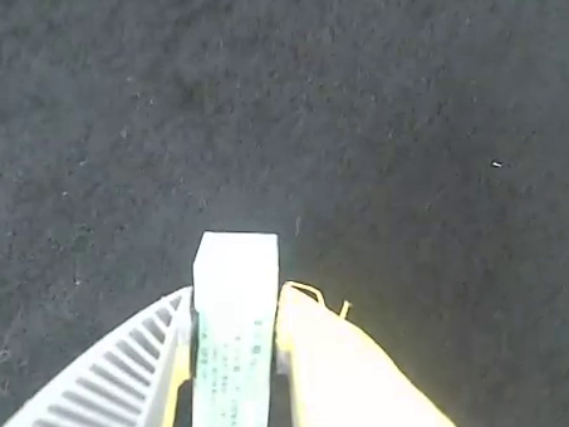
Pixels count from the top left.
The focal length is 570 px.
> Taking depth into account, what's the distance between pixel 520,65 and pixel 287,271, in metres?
0.112
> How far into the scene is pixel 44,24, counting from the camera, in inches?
6.3
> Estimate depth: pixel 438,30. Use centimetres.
19.8
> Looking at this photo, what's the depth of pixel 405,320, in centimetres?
20.8
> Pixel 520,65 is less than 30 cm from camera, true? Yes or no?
yes
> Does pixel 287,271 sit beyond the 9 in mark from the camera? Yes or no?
no
